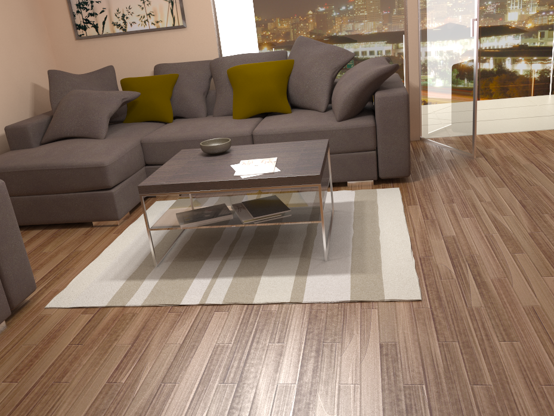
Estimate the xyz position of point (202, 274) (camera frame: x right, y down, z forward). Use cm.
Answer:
(-45, 40, 323)

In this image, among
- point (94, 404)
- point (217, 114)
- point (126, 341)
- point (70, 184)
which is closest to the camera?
point (94, 404)

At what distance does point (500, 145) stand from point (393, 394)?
12.4ft

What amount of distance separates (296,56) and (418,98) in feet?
4.71

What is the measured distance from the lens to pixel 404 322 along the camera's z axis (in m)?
2.52

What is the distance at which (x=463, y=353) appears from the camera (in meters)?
2.26

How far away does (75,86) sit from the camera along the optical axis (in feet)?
16.8

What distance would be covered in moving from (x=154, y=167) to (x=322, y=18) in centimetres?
234

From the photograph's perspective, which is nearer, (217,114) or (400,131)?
(400,131)

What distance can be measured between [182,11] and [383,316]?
4.20m

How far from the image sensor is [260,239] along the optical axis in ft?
11.9

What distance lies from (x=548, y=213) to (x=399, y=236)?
1.03m

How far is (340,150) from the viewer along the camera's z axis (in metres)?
4.36

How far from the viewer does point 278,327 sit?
2606mm

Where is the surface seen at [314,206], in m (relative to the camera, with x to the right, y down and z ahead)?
(0.24, -0.01, 3.37)

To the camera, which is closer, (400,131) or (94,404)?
(94,404)

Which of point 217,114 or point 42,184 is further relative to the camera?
point 217,114

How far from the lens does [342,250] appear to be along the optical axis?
3321mm

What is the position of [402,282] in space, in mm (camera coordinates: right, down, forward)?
(679, 404, 2858)

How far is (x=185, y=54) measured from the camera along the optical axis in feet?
18.8

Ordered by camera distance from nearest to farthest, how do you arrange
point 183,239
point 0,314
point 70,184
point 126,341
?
point 126,341 → point 0,314 → point 183,239 → point 70,184

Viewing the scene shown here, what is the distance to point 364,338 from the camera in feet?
8.00

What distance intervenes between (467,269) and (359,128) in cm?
171
